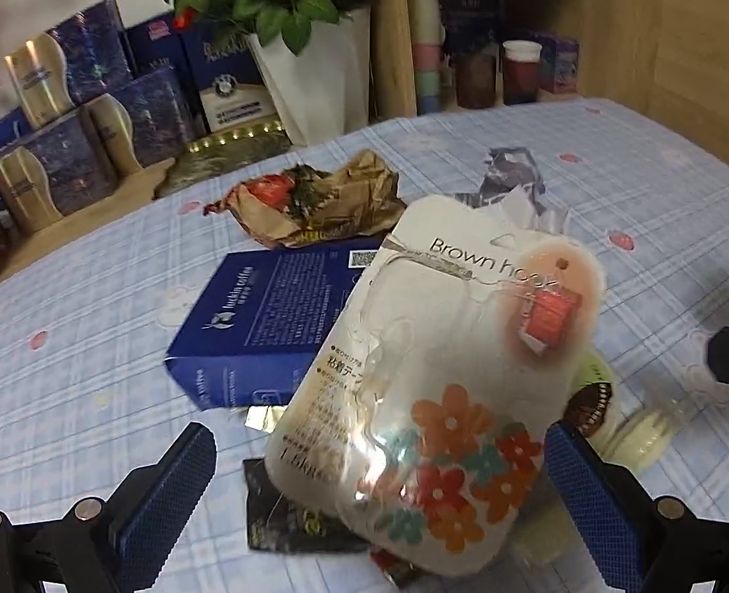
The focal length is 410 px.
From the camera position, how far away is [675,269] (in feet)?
0.89

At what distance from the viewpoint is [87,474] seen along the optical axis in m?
0.21

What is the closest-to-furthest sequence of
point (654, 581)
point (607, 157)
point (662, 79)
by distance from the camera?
point (654, 581) → point (607, 157) → point (662, 79)

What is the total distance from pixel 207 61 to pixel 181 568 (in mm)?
728

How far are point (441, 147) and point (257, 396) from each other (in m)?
0.38

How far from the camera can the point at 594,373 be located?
201 millimetres

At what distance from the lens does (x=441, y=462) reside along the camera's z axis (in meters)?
0.15

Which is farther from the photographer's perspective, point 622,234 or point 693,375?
point 622,234

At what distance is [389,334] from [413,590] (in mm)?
123

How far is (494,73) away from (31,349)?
746 mm

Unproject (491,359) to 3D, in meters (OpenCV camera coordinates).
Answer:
(0.054, 0.027, 0.166)

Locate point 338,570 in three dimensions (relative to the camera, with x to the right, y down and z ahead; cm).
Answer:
(-1.4, 13.2, 16.4)

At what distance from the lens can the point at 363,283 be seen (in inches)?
7.48

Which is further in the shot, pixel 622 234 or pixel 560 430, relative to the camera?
pixel 622 234

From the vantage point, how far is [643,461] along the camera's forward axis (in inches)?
6.33

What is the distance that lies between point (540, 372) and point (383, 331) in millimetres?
71

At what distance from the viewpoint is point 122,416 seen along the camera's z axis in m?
0.24

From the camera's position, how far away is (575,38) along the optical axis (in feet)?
1.95

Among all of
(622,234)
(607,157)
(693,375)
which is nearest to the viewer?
(693,375)

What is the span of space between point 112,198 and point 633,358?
727 millimetres

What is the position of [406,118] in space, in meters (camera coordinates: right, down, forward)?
(0.057, -0.246, 0.520)

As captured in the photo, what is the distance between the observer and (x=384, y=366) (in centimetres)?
17.3

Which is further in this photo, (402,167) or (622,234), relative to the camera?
(402,167)
